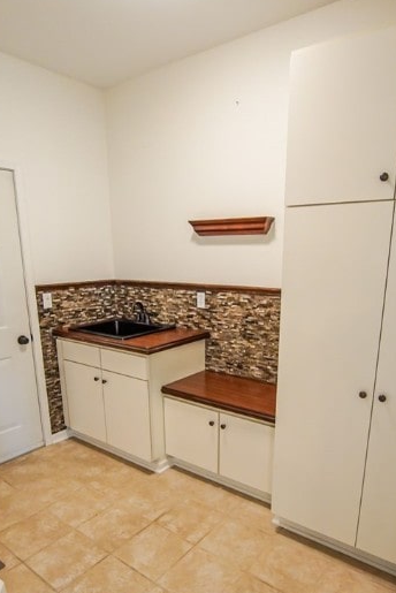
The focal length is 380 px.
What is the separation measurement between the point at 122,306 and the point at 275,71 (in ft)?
6.78

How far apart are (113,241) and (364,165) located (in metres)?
2.34

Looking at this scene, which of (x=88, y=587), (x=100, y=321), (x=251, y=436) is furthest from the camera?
(x=100, y=321)

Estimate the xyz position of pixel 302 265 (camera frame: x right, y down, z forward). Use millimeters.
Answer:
(472, -126, 1743)

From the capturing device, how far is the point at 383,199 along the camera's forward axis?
1.54 meters

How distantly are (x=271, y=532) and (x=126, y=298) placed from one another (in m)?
2.22

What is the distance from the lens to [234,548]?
179cm

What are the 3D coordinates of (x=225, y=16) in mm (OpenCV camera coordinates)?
(156, -1537, 2389)

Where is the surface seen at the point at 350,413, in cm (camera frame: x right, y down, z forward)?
(70, 54, 165)

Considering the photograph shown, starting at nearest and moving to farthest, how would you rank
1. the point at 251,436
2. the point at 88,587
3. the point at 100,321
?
the point at 88,587, the point at 251,436, the point at 100,321

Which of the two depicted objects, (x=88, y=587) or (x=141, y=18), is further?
(x=141, y=18)

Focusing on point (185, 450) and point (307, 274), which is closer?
point (307, 274)

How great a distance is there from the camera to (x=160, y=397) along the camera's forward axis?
2.47 metres

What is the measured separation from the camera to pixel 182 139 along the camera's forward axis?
2.93 meters

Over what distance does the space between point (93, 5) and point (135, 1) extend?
0.74 ft

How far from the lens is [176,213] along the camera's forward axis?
300 centimetres

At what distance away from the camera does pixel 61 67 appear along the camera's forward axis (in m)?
2.95

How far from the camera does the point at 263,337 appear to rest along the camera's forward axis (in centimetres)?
253

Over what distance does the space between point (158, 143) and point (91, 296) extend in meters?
1.30

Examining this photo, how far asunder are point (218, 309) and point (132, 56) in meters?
1.78

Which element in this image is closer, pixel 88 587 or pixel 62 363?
pixel 88 587

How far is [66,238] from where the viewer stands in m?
3.10

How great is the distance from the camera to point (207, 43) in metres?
2.68
